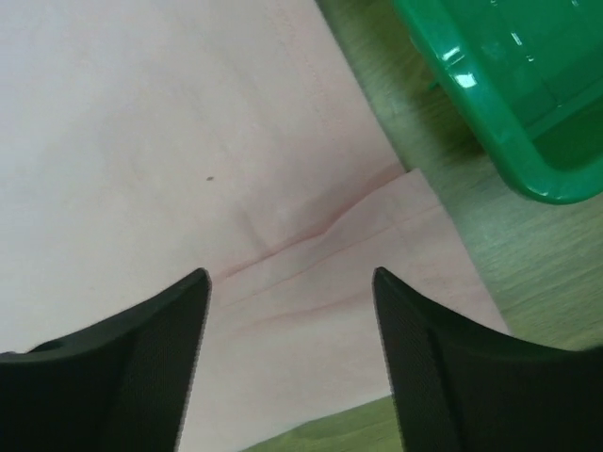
Prompt: What is the forward (approach-axis) distance from the jaw tips to the cloth at (181, 136)? (Unit: cm) Return JSON.
Response: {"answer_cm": 9.0}

Prompt: What's the horizontal offset of the cloth at (181, 136) from the tool tip in this view? (Unit: cm) Return JSON. Count right as positive.
Response: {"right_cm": -6.1}

